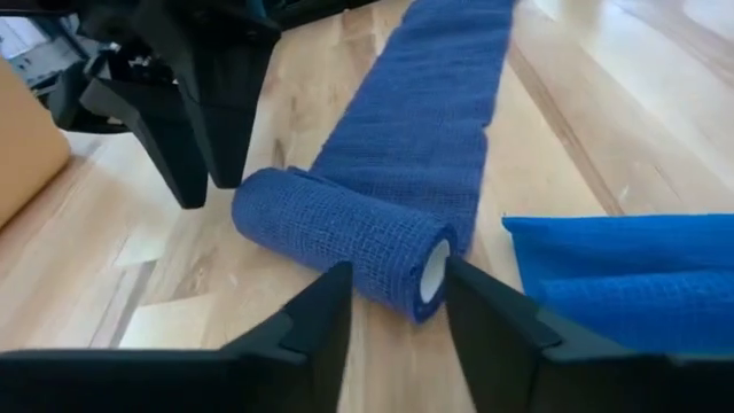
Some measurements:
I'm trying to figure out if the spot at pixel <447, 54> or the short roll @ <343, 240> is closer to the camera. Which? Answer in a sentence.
Of the spot at pixel <447, 54> and the short roll @ <343, 240>, the one in front from the camera's view is the short roll @ <343, 240>.
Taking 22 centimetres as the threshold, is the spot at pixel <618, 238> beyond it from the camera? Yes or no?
No.
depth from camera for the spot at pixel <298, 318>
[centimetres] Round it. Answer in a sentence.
The distance between the lens and the spot at pixel <298, 318> is 7 centimetres.
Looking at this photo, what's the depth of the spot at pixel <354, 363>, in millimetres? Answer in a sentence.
The spot at pixel <354, 363> appears at a camera distance of 138 millimetres.
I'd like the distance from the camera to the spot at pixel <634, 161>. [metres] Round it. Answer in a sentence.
The spot at pixel <634, 161> sits 0.16 metres from the camera.
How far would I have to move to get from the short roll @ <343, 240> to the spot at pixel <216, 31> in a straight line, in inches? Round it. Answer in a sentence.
The short roll @ <343, 240> and the spot at pixel <216, 31> sit about 4 inches from each other.
